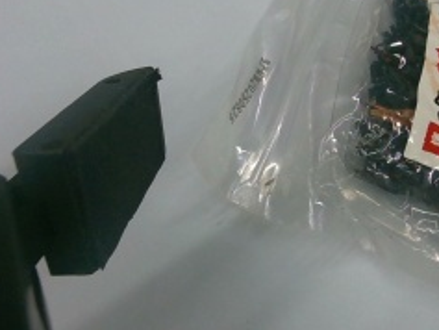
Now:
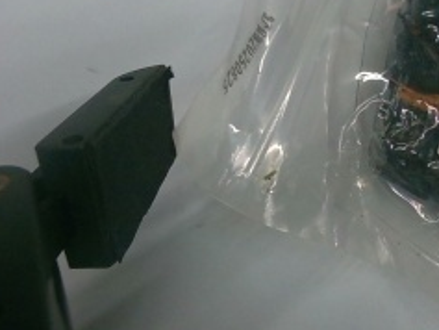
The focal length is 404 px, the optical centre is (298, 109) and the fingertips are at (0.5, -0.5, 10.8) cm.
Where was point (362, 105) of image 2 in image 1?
[337, 123]
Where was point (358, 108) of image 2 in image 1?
[333, 125]
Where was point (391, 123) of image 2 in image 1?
[362, 134]
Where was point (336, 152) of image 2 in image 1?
[317, 160]
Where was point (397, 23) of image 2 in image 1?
[369, 54]
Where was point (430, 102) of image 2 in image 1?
[396, 116]
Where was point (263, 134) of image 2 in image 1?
[263, 152]
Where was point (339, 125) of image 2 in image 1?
[319, 139]
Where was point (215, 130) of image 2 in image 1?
[225, 152]
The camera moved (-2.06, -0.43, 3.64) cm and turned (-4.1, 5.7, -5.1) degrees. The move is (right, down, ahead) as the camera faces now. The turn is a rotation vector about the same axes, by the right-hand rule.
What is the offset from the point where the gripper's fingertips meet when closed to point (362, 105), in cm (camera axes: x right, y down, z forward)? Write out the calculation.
Match in image 1: (337, 123)
Lens distortion: small
Corrected for the turn = (337, 123) rotated by (4.1, -5.7, 5.1) degrees = (297, 96)
Disparity in x = 297 - 362 = -65 px
Pixels from centre = 297 - 298 = -1 px
Depth = (focal length * move right - pixels from centre * move ahead) / disparity = (404 * (-2.06) - (-1) * 3.64) / (-65) = (-832.24 - (-3.64)) / (-65) = -828.6 / (-65) = 12.7 cm
Right of the camera = (x - centre x) * depth / focal length = (362 - 298) * 12.7 / 404 = 2.0 cm
Down from the camera = (y - centre y) * depth / focal length = (105 - 109) * 12.7 / 404 = -0.1 cm
From the fingertips = (right, down, depth) - fingertips = (2.0, -0.1, 12.7) - (0.5, -0.5, 10.8) = (1.5, 0.4, 1.9) cm
Is that point where the fingertips would close? no
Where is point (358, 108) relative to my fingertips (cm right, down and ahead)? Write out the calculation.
Match in image 1: (333, 125)
Lens distortion: small
Corrected for the turn = (333, 125) rotated by (4.1, -5.7, 5.1) degrees = (292, 97)
Disparity in x = 292 - 358 = -66 px
Pixels from centre = 292 - 298 = -6 px
Depth = (focal length * move right - pixels from centre * move ahead) / disparity = (404 * (-2.06) - (-6) * 3.64) / (-66) = (-832.24 - (-21.84)) / (-66) = -810.4 / (-66) = 12.3 cm
Right of the camera = (x - centre x) * depth / focal length = (358 - 298) * 12.3 / 404 = 1.8 cm
Down from the camera = (y - centre y) * depth / focal length = (108 - 109) * 12.3 / 404 = 0.0 cm
From the fingertips = (right, down, depth) - fingertips = (1.8, 0.0, 12.3) - (0.5, -0.5, 10.8) = (1.3, 0.5, 1.5) cm
Is that point where the fingertips would close? maybe
